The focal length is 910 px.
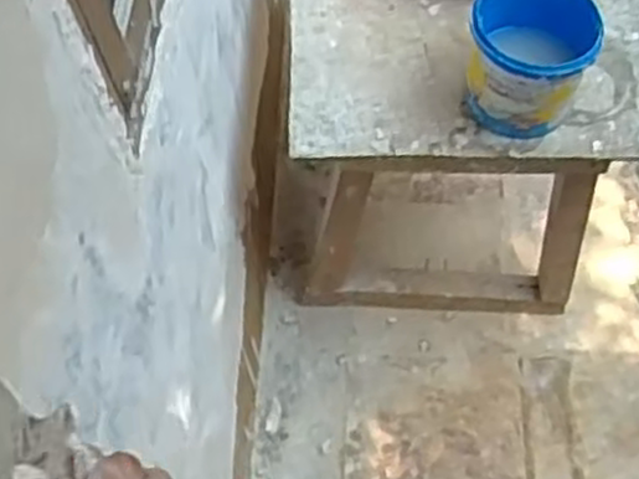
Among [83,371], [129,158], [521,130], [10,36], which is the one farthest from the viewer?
[521,130]

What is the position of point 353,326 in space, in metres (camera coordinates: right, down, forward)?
(0.061, 0.154, 1.636)

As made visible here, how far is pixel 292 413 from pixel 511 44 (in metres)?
0.771

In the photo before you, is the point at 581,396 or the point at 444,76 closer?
the point at 444,76

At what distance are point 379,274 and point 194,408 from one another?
54.9cm

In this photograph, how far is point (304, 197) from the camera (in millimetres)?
1759

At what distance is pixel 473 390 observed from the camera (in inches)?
62.64

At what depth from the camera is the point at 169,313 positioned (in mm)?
1043

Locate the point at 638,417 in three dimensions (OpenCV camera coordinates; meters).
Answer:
(0.549, 0.307, 1.554)

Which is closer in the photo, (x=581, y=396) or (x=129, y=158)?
(x=129, y=158)

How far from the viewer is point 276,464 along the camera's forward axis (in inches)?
60.83

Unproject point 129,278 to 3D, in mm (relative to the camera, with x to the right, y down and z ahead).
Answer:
(-178, 36, 884)

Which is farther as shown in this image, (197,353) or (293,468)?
(293,468)

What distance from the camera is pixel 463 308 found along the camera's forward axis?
64.34 inches

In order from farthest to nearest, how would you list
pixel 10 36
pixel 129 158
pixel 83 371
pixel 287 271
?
pixel 287 271 → pixel 129 158 → pixel 83 371 → pixel 10 36

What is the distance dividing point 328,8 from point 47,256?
747mm

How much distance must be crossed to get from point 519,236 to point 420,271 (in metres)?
0.242

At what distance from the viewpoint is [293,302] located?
1.674 meters

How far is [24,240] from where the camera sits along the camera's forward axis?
2.136ft

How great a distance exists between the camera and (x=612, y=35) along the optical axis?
1308 millimetres

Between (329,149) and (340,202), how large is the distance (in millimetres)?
216

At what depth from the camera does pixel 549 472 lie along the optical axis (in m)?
1.519

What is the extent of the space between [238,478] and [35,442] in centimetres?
100.3
